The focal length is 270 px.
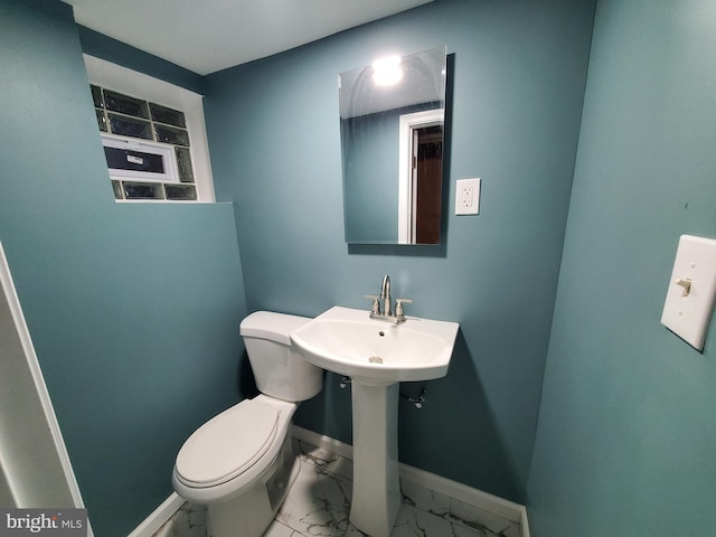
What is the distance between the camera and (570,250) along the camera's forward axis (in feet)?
2.78

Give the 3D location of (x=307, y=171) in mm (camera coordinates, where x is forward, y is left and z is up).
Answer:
(1248, 233, 443)

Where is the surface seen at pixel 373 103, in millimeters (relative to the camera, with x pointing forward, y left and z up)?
(1069, -59, 647)

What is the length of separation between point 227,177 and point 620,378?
1.66 m

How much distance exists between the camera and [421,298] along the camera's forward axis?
3.76 feet

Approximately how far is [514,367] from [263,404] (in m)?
1.12

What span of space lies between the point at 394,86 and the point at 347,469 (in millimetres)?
1824

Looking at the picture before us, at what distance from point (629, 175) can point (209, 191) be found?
1.70 meters

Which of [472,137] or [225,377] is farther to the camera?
[225,377]

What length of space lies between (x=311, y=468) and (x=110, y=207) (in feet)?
5.04

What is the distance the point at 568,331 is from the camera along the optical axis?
31.6 inches

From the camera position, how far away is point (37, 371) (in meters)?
0.29

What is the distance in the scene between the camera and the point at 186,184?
151cm

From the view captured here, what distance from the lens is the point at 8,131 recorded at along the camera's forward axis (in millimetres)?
801

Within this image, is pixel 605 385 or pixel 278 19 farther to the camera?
pixel 278 19

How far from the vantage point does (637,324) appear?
477 millimetres

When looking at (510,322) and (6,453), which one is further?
(510,322)

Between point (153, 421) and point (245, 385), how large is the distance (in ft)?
1.65

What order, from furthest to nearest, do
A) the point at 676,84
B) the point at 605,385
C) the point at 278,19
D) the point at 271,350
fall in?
1. the point at 271,350
2. the point at 278,19
3. the point at 605,385
4. the point at 676,84

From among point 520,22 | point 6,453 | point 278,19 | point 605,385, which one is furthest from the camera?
point 278,19

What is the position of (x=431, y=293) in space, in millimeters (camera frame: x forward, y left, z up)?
(1128, -303, -104)

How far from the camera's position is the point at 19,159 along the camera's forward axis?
2.70ft

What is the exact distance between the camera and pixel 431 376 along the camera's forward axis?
2.66 feet
